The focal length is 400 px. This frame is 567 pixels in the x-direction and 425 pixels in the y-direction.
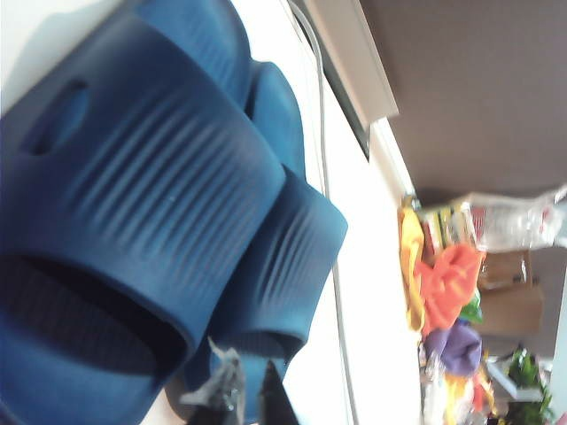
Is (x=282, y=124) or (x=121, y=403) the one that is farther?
(x=282, y=124)

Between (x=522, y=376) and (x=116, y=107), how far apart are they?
151.5 centimetres

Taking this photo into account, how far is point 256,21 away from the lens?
0.39 m

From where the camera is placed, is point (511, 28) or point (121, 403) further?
point (511, 28)

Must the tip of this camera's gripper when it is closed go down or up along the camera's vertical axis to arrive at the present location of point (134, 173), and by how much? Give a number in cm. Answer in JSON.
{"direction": "up", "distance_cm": 5.3}

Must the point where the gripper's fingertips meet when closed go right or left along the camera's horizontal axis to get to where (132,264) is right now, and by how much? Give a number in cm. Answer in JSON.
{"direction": "left", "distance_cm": 4.9}

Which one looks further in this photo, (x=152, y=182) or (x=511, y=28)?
(x=511, y=28)

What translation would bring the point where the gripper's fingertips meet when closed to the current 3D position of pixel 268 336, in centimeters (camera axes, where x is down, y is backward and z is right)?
(4.9, -18.8, -0.6)

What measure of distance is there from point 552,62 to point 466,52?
0.12 meters

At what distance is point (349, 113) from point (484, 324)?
93.2 cm

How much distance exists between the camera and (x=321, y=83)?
526 millimetres

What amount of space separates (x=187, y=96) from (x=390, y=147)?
677mm

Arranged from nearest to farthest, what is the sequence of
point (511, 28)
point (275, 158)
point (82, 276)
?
point (82, 276), point (275, 158), point (511, 28)

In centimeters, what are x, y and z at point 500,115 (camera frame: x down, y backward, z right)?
(-16.7, -68.8, 35.7)

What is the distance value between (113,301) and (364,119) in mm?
593

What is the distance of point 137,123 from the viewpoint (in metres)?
0.15

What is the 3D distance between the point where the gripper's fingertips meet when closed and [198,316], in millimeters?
86

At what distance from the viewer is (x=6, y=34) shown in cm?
17.3

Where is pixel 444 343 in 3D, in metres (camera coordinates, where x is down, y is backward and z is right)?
(0.271, -0.846, 0.321)

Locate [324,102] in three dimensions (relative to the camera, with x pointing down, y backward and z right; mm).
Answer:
(-147, -528, 44)

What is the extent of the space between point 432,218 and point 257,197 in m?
0.70

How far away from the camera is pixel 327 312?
438 mm

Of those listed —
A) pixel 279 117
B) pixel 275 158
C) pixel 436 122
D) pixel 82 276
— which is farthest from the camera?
pixel 436 122

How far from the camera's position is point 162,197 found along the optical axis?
15.7cm

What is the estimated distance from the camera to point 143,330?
18.4 centimetres

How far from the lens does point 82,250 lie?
137mm

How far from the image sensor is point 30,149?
0.471 feet
